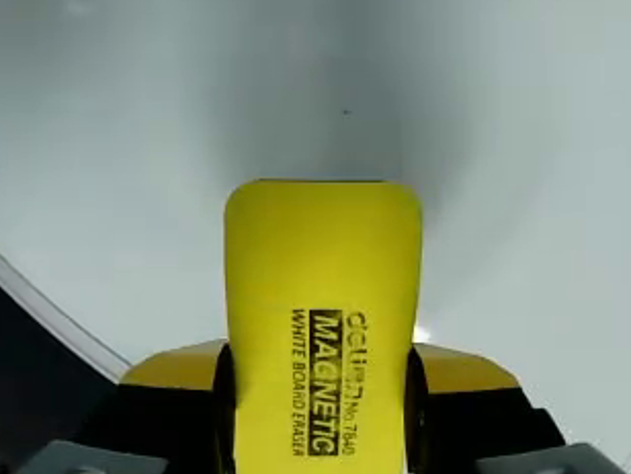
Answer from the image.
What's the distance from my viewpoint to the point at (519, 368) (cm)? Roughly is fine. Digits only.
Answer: 19
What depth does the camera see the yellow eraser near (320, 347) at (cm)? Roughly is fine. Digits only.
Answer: 10
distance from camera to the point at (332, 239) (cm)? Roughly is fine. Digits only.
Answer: 10
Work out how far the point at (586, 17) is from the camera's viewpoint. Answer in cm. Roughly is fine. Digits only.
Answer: 16
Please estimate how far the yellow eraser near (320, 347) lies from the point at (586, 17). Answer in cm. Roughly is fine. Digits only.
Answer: 19
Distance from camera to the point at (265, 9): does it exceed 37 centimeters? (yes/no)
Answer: No.
